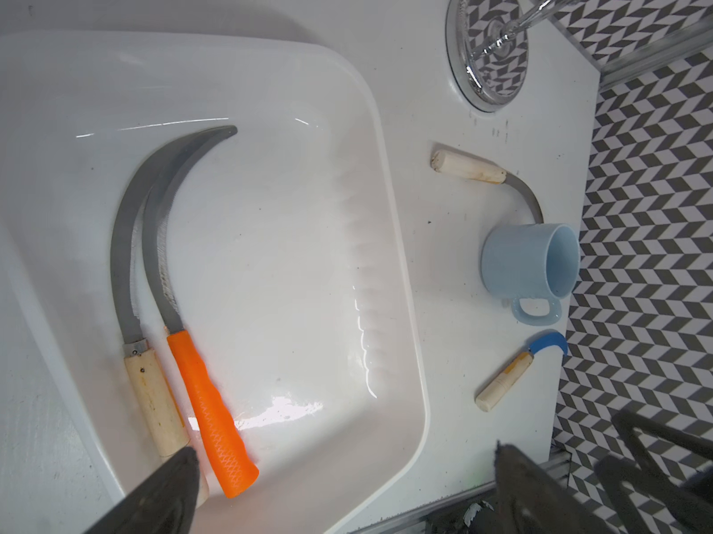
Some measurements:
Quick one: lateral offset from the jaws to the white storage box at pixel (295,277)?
Left by 3.3 cm.

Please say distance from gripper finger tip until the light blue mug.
About 38.6 cm.

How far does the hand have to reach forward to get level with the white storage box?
About 20.7 cm.

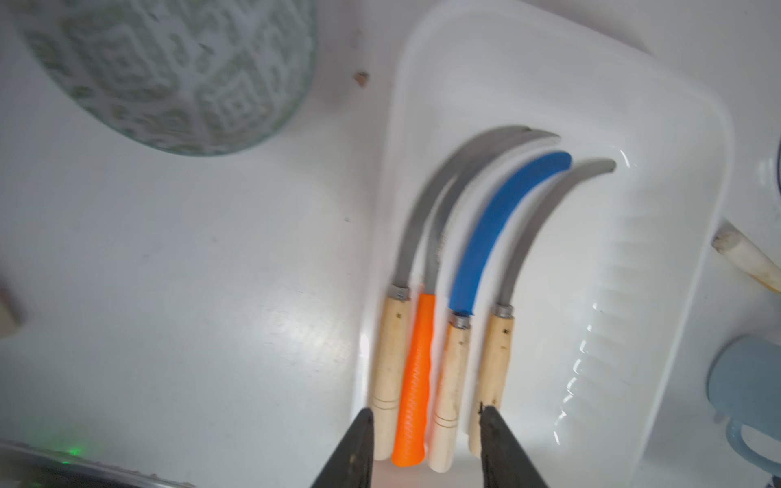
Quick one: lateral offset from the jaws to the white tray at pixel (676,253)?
Right by 21.3 cm.

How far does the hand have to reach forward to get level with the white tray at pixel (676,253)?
About 13.4 cm.

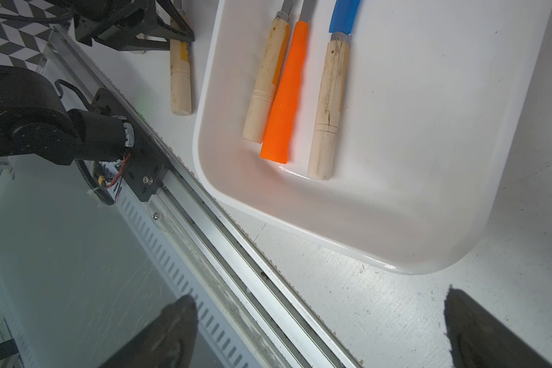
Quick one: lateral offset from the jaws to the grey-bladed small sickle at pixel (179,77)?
Left by 16.0 cm.

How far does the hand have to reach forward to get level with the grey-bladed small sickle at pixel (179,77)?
About 26.7 cm.

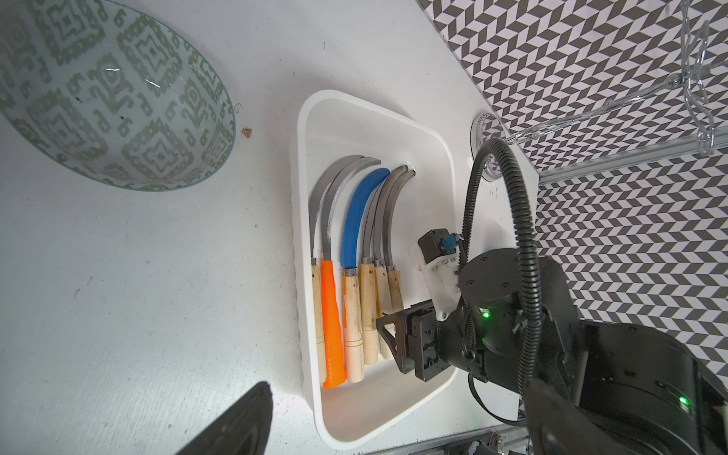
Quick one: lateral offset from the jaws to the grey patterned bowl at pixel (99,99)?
Left by 21.7 cm.

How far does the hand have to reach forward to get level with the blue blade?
About 28.6 cm.

